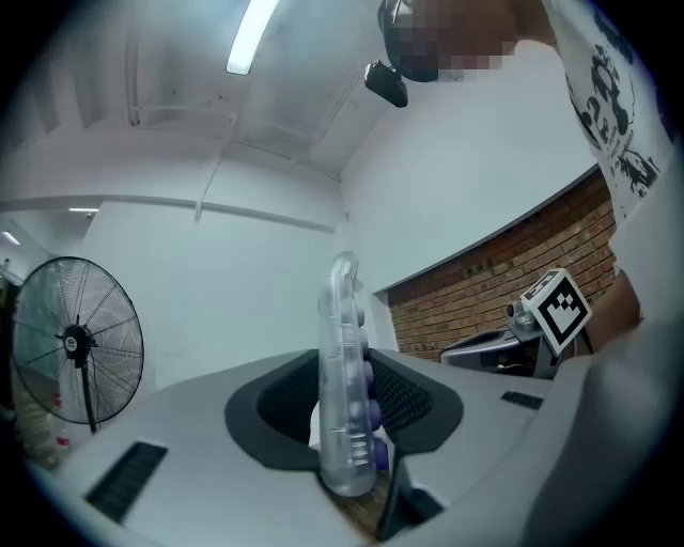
**Question:** How far into the scene is point (386, 340), counting from the camera? Give it in inches. Round it. Spell it out.
**Answer:** Fifty-one inches

**Question:** How far into the scene is point (302, 244), counting from the camera? Give it in inches. Round it. Spell it out.
**Answer:** Fifty-seven inches

**Question:** How far into the scene is point (326, 251), counting from the camera? Give it in inches. Round it. Spell it out.
**Answer:** Sixty-one inches

